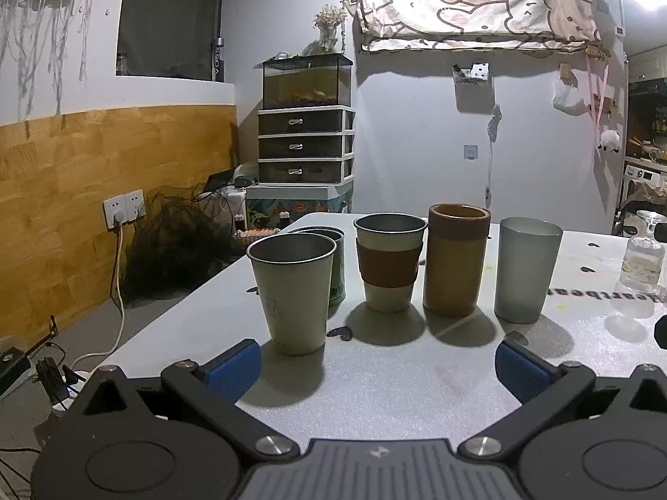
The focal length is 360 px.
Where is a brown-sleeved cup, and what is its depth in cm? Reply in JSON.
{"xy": [390, 263], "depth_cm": 38.3}
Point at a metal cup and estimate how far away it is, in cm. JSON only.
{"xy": [292, 291], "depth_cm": 30.0}
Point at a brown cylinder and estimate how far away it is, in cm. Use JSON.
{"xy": [456, 260], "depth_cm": 38.3}
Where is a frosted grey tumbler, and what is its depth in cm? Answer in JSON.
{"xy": [525, 270], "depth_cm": 36.3}
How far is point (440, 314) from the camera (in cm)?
41.1
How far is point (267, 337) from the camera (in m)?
0.361
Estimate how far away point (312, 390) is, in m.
0.287
